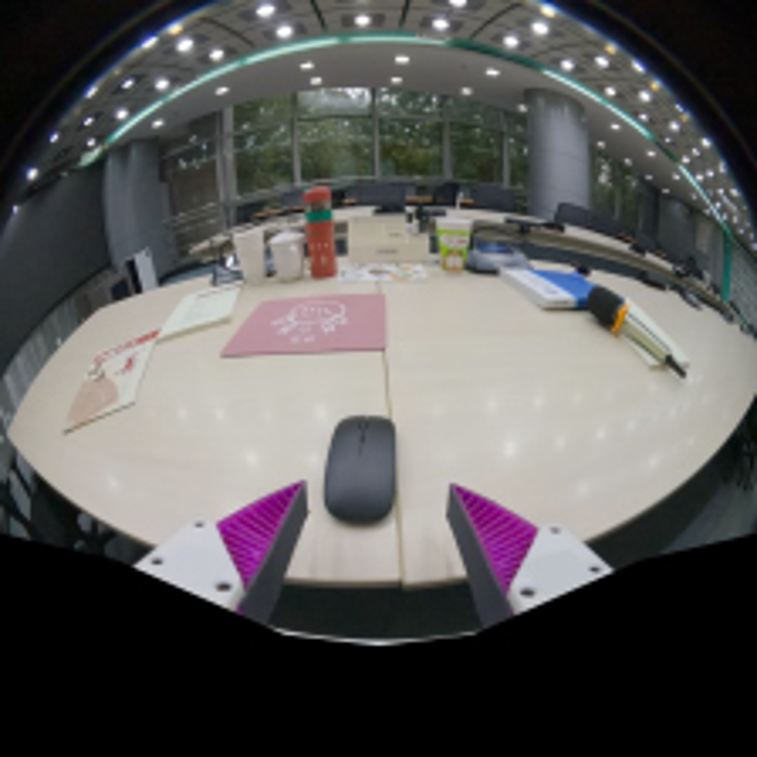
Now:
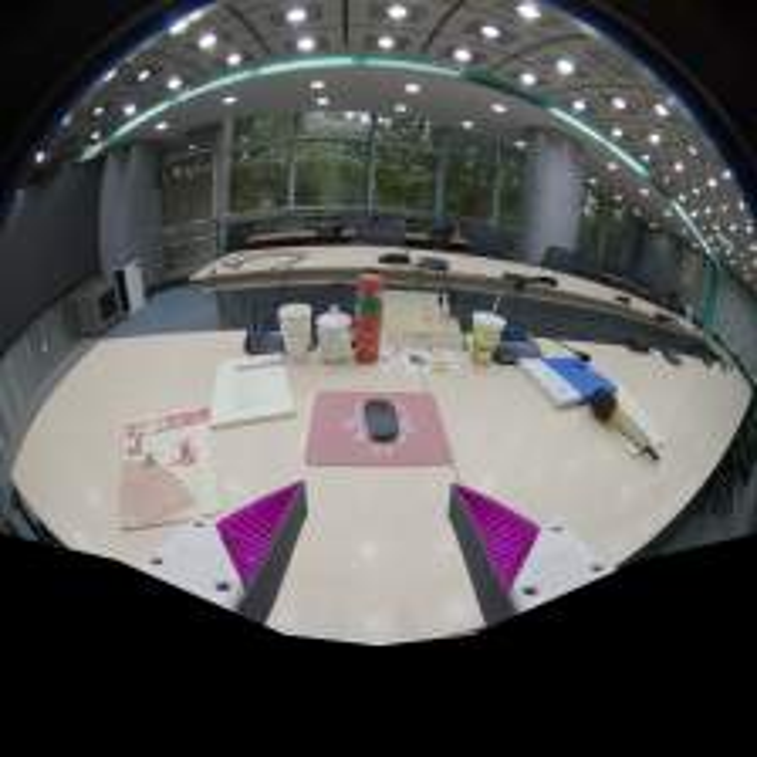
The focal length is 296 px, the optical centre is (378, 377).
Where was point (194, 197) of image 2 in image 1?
[200, 184]
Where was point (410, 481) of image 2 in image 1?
[322, 366]
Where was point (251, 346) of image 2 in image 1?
[217, 280]
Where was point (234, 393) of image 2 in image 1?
[186, 313]
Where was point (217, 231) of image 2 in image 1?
[227, 213]
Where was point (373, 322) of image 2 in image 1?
[322, 232]
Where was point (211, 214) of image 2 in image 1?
[218, 198]
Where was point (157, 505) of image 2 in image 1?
[91, 406]
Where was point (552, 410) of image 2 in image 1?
[537, 312]
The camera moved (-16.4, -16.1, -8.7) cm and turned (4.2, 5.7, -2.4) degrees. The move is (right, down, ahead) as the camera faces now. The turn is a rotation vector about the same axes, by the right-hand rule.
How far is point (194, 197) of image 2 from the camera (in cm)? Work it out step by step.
Same point in image 1: (200, 184)
Lens distortion: too large to triangulate
Estimated depth ~ 375.8 cm
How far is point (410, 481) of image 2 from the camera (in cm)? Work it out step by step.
Same point in image 1: (322, 366)
Lens distortion: small
Corrected for the turn = (322, 366) rotated by (-4.2, -5.7, 2.4) degrees = (291, 385)
Parallax in x = 291 - 410 = -119 px
Pixels from centre = 291 - 378 = -87 px
Depth = (focal length * move right - pixels from centre * move ahead) / parallax = (296 * (-16.4) - (-87) * (-8.7)) / (-119) = (-4854.4 - 756.9) / (-119) = -5611.3 / (-119) = 47.2 cm
